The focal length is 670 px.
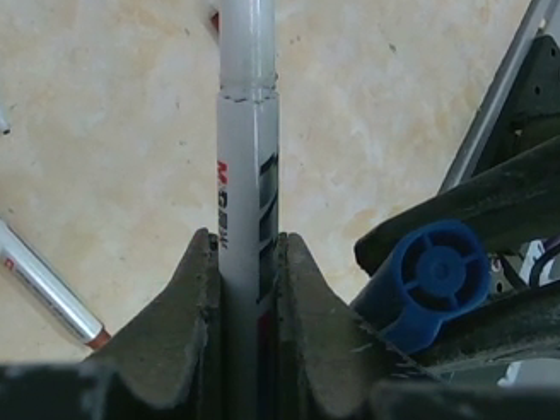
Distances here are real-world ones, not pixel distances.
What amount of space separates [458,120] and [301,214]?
151 millimetres

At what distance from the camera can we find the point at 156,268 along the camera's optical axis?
287 mm

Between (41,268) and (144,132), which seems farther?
(144,132)

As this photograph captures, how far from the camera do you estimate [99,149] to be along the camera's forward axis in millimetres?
269

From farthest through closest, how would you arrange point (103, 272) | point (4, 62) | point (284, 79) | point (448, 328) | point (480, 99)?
point (480, 99), point (284, 79), point (103, 272), point (4, 62), point (448, 328)

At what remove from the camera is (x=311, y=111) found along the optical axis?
0.35 meters

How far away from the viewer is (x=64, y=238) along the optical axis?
0.851 ft

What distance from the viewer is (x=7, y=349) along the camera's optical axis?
24.5cm

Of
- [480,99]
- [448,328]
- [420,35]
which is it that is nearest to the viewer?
[448,328]

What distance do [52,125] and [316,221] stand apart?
14.8cm

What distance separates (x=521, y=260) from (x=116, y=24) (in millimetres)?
319

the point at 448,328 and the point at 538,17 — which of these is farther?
the point at 538,17

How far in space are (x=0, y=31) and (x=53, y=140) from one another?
0.149ft

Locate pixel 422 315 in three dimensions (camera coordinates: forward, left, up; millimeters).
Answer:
(84, -17, -13)

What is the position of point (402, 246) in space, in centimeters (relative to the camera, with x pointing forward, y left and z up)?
(8.4, -1.5, -0.4)

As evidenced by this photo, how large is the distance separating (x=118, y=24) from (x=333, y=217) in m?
0.15

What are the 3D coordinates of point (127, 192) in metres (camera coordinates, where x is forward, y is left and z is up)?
(0.278, 0.064, 0.008)

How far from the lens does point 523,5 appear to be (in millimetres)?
490

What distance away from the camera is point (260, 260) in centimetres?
11.1

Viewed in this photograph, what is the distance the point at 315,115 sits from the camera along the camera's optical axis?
0.35 m

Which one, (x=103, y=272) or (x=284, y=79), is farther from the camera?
(x=284, y=79)

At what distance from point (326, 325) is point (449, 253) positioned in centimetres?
2.1

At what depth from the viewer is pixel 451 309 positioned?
0.08m
